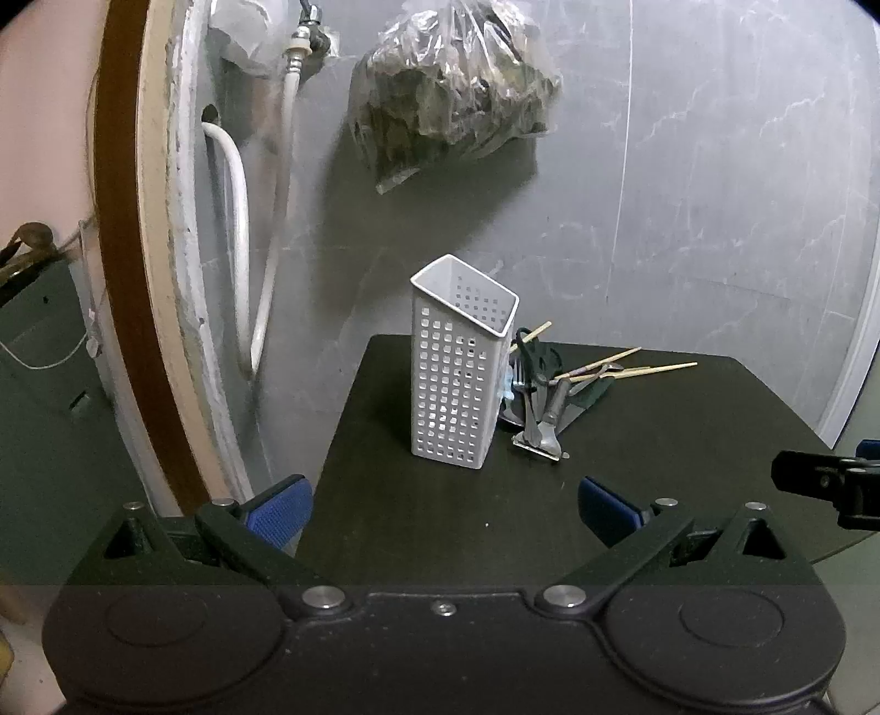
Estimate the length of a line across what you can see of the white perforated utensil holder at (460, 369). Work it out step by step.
Real span ≈ 19.5 cm
Edge pixels: (437, 460), (469, 265)
Span in pixels = sqrt((469 - 437)^2 + (460 - 265)^2) = 198 px
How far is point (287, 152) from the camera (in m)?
0.433
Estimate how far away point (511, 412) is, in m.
0.455
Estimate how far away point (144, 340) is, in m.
0.487
